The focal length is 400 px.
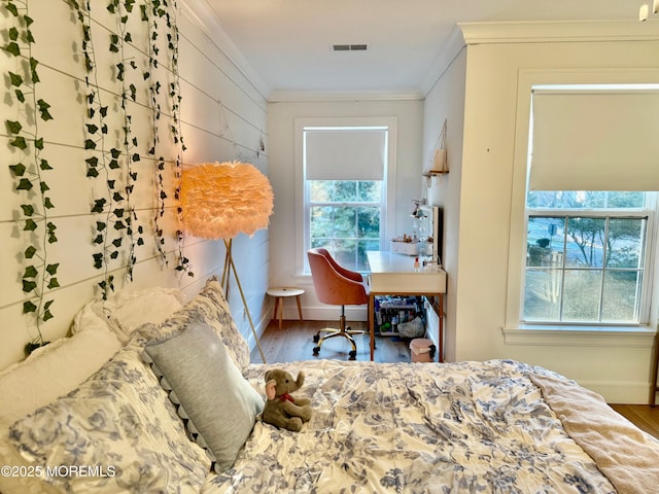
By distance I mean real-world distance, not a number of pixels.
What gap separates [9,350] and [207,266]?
1495 mm

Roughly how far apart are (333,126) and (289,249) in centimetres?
144

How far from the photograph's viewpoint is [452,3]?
2.28 meters

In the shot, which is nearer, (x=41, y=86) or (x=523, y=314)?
(x=41, y=86)

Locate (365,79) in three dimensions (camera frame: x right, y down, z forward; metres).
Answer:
(0.34, -1.59, 3.82)

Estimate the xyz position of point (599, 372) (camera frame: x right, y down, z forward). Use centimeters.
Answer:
(189, 87, 281)

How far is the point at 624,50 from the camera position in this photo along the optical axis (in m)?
2.54

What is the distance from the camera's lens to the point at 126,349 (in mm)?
1234

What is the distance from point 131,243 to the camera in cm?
167

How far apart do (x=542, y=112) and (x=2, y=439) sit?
9.90 feet

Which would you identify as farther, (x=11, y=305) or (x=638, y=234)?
(x=638, y=234)

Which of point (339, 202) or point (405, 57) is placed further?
point (339, 202)

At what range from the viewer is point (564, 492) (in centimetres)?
118

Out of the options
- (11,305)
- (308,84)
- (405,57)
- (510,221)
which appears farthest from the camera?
(308,84)

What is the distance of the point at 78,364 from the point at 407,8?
2411 mm

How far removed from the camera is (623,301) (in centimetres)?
282

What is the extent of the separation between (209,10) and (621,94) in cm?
262

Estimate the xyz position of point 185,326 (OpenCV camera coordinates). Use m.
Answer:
(-0.52, 0.29, 1.45)

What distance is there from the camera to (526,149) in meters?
2.63

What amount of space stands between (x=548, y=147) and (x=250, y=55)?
228 centimetres

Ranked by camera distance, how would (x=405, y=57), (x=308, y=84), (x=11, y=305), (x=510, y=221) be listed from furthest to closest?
(x=308, y=84)
(x=405, y=57)
(x=510, y=221)
(x=11, y=305)

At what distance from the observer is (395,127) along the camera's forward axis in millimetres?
4324

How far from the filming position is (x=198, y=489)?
3.67 feet
